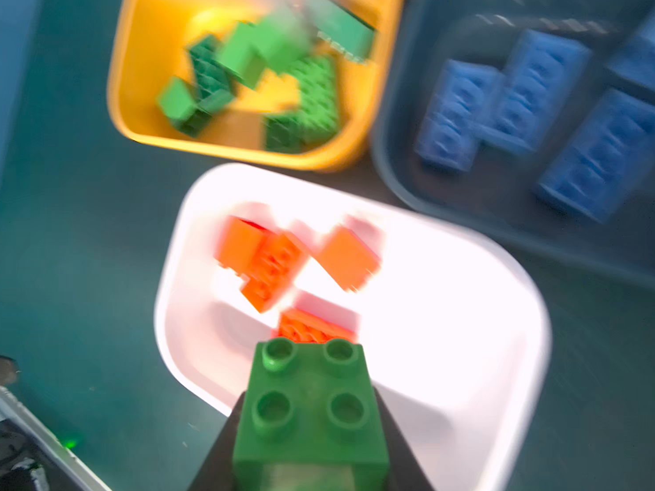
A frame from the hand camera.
**Question:** open gripper how much for the small green four-bump lego at column 282, row 34? Answer in millimetres. Roughly is fine.
**Answer:** 43 mm

**Question:** From the camera's point of view, is the yellow tub or the small green four-bump lego at column 282, row 34 farther away?
**Answer:** the yellow tub

**Question:** Judging from the image, how far is the yellow tub at column 164, row 20 from the small green four-bump lego at column 282, row 34? Answer in millimetres. Roughly is fine.
**Answer:** 137 mm

